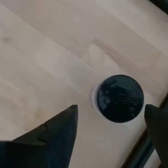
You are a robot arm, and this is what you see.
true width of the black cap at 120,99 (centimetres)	4
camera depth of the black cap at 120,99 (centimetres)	14
